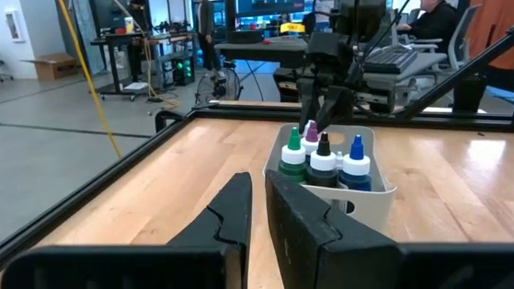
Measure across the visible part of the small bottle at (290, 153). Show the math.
Real size ~ 2.6 cm
Edge pixels: (281, 153), (304, 155)
Apparent size = sqrt((304 - 281)**2 + (155 - 153)**2) = 23 px
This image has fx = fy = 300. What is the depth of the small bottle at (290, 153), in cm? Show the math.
Depth = focal length * real size / apparent size = 300 * 2.6 / 23 = 33.9 cm
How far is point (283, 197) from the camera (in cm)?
8.3
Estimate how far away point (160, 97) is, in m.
4.494
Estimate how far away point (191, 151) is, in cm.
61.8
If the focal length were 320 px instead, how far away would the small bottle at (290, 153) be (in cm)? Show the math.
Depth = focal length * real size / apparent size = 320 * 2.6 / 23 = 36.2 cm
